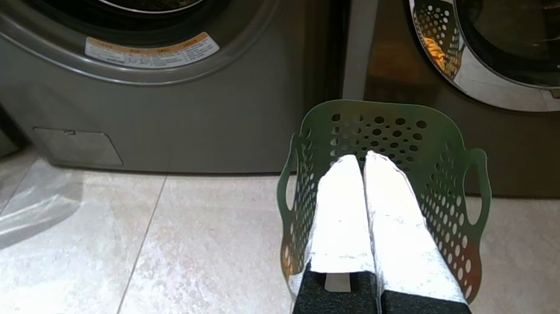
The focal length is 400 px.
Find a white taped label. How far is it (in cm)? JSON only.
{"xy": [181, 54], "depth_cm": 75.9}
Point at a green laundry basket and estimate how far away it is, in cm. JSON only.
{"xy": [350, 127], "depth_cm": 78.5}
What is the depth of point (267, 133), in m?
0.895
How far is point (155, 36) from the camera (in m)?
0.746
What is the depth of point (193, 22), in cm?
73.2
